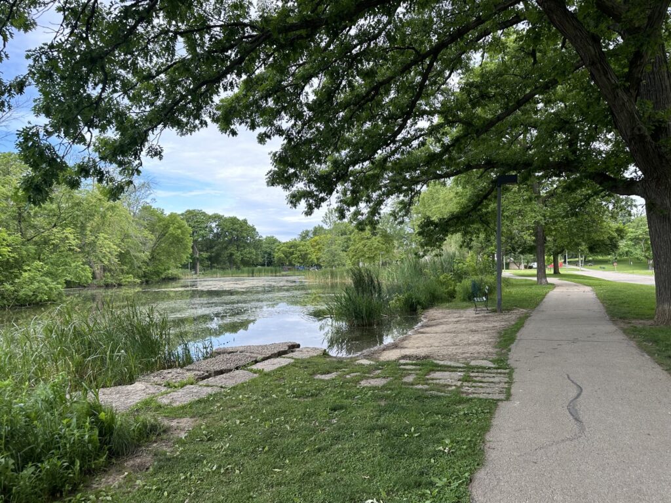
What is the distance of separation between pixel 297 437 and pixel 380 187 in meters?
8.93

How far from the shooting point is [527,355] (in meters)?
6.06

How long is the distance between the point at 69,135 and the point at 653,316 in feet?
37.2

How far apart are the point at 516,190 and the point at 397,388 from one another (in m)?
15.7

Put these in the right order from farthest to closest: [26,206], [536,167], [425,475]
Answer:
[536,167] → [26,206] → [425,475]

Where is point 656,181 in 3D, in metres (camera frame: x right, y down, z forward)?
(5.92, -1.28, 7.54)

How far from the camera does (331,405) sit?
4.04 m

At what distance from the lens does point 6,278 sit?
1784 centimetres

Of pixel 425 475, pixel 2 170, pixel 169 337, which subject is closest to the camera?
pixel 425 475

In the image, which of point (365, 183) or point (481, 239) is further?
point (481, 239)

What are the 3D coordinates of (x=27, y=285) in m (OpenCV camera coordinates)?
(-13.42, 1.50, 17.86)

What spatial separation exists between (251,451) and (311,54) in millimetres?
5730

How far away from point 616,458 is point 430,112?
747cm

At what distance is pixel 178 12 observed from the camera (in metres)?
4.79

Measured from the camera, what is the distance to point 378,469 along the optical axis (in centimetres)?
267

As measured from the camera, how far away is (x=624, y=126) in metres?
6.82

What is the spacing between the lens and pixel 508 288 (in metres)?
19.8

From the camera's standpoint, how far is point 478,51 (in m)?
9.16

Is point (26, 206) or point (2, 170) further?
point (2, 170)

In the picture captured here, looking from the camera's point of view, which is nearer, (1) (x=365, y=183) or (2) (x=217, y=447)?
(2) (x=217, y=447)

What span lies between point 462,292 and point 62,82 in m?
14.3

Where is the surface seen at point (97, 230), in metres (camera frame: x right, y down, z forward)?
(-17.10, -1.48, 29.39)

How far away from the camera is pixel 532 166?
9492mm
